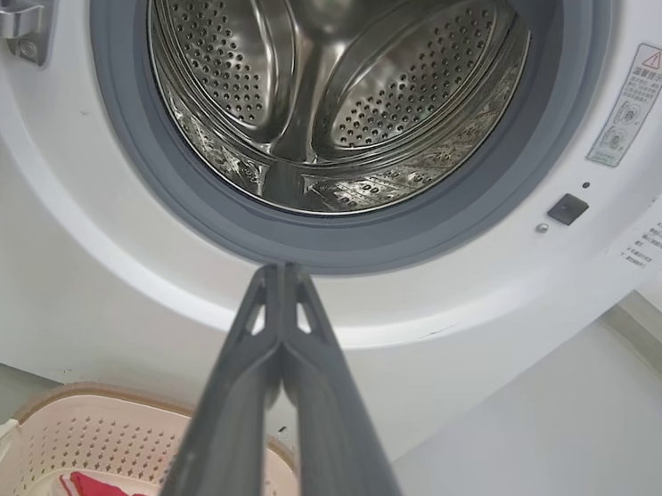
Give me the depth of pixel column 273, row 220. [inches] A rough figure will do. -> 17 in
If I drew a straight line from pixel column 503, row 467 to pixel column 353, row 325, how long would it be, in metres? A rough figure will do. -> 0.57 m
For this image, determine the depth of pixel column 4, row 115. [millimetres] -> 300 mm
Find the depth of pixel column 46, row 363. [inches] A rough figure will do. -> 19 in
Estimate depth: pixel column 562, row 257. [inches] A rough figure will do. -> 15 in
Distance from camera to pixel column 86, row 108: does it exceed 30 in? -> No
